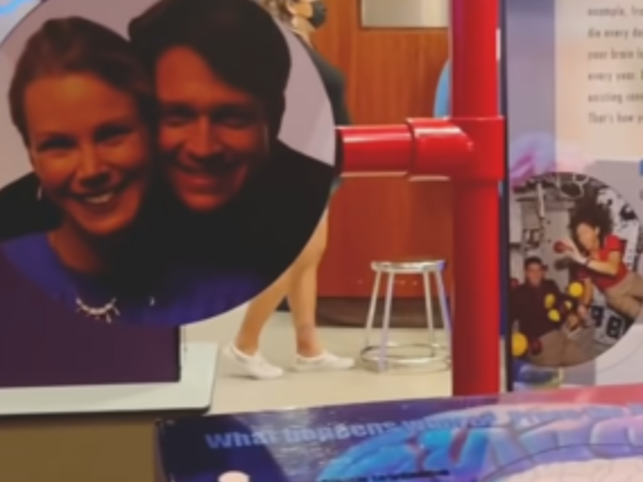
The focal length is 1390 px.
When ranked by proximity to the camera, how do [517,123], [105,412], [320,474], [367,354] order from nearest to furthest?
[320,474]
[517,123]
[105,412]
[367,354]

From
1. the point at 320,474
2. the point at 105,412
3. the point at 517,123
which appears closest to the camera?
the point at 320,474

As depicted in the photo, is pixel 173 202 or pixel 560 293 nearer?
pixel 173 202

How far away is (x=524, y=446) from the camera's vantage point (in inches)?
42.1

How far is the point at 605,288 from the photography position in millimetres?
1498

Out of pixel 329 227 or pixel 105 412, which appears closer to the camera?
pixel 105 412

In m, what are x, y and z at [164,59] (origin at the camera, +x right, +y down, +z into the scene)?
(-0.13, -0.15, 1.14)

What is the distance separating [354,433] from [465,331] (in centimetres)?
32

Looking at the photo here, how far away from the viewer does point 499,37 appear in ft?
4.62

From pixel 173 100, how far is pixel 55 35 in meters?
0.10

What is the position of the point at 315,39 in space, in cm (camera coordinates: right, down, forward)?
(-2, -73, 508)

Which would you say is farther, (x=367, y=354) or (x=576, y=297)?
(x=367, y=354)

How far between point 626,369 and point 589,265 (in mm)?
129

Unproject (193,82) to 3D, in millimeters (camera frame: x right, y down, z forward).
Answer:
(-102, -128, 1142)

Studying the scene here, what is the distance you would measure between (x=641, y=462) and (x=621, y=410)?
0.09 metres

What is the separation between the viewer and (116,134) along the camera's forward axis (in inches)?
44.6

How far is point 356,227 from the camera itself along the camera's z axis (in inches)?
208

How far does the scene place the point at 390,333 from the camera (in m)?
5.19

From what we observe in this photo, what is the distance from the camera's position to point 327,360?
15.1 feet

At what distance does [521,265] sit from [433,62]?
383 cm

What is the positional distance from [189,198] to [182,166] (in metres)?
0.03

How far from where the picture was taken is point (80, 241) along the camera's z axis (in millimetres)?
1140

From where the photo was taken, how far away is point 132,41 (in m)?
1.13
